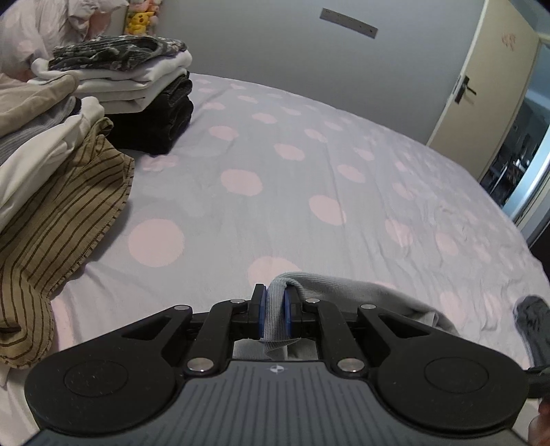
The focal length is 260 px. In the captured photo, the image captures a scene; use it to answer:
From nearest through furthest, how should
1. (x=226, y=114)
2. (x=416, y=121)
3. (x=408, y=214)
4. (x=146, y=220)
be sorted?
1. (x=146, y=220)
2. (x=408, y=214)
3. (x=226, y=114)
4. (x=416, y=121)

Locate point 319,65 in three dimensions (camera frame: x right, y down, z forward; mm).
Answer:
(300, -1138, 1504)

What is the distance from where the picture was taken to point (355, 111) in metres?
1.678

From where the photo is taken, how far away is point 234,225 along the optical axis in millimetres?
330

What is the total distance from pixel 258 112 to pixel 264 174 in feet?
1.082

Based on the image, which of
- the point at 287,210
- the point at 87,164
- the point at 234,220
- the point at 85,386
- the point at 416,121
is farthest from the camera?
the point at 416,121

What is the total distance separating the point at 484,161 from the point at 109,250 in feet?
8.642

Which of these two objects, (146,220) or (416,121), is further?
(416,121)

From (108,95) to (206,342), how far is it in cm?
38.9

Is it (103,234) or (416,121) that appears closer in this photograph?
(103,234)

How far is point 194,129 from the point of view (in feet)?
1.629

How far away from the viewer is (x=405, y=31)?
4.059 feet

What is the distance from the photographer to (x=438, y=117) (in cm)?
158.7

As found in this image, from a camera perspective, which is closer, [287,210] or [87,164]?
[87,164]

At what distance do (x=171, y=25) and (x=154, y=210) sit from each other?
1.867m

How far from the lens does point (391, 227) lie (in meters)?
0.435

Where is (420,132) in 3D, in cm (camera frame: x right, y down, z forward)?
(114.2, -76.4, 169.8)

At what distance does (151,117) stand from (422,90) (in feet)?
6.301

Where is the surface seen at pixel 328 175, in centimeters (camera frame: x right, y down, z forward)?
(10.5, -10.8, 50.3)

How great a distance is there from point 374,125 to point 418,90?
97.1 cm

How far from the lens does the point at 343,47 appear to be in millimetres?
1402

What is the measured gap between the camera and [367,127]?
94.1 cm

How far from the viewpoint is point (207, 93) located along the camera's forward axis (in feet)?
2.324
